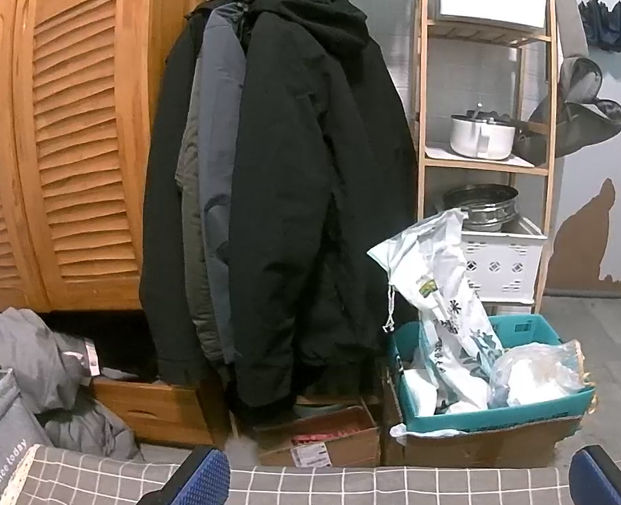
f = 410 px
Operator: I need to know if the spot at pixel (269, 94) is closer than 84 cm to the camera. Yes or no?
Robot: Yes.
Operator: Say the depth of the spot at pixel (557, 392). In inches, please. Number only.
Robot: 23.9
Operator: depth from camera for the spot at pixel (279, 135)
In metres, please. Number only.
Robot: 0.636
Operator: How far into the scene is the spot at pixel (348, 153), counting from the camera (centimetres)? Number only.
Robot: 68.2
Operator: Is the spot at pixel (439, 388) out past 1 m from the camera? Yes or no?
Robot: No.
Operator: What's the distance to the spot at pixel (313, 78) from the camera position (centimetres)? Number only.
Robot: 65.3
